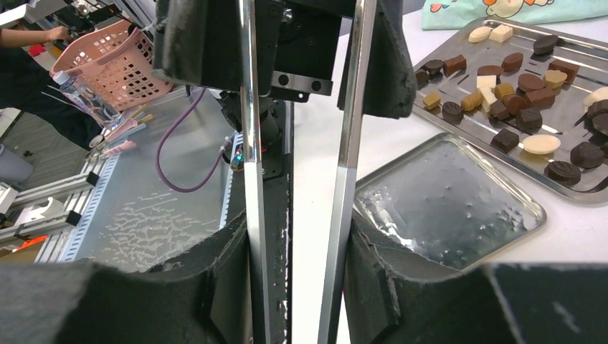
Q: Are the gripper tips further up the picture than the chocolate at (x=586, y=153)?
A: no
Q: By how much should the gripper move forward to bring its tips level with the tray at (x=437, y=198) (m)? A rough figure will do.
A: 0.16 m
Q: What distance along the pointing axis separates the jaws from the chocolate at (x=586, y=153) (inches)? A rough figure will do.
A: 7 in
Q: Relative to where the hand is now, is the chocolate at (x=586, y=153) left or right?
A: right
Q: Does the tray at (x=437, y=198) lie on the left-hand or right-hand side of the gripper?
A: right
